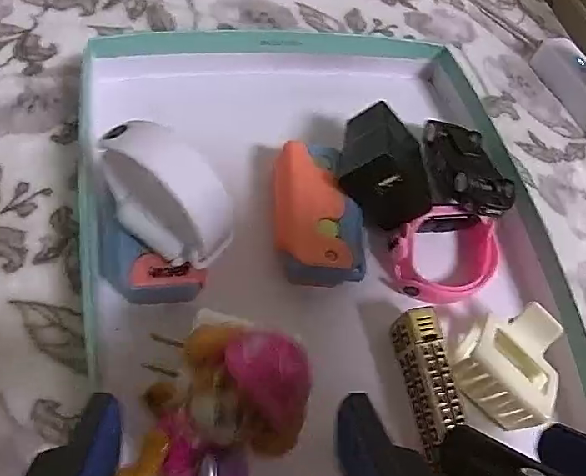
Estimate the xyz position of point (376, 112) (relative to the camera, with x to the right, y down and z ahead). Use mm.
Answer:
(43, -63, 253)

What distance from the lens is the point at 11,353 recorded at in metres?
0.190

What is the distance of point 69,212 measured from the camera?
9.07 inches

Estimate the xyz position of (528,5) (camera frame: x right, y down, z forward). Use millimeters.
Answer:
(259, -251, 472)

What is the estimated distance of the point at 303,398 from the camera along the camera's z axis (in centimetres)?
15.2

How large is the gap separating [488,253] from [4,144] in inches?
10.32

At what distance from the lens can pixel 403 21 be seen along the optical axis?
1.249ft

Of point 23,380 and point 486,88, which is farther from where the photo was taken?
point 486,88

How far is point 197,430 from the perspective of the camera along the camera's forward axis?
0.146 metres

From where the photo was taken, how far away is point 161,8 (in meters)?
0.316

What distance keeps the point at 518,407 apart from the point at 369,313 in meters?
0.083

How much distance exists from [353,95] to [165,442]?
0.237m

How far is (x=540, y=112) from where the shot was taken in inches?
14.43

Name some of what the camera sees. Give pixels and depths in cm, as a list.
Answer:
- fuzzy-haired plastic doll [220, 419]: 14.3 cm

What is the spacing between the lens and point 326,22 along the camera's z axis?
1.157 feet

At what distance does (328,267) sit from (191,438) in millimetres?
99

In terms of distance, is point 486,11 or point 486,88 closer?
point 486,88
